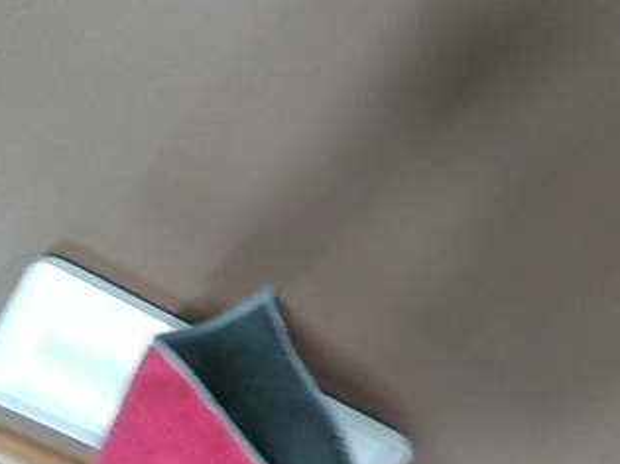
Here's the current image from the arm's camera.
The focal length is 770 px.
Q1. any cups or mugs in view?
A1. no, none visible

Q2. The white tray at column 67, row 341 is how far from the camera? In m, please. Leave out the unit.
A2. 0.445

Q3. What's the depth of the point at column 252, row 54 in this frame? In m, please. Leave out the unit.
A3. 0.362

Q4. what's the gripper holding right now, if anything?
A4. can't tell, no gripper clearly visible

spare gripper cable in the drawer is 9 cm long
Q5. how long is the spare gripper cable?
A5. The spare gripper cable is 9 cm long.

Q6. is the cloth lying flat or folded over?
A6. It's folded over, with the red side and the dark grey side both showing.

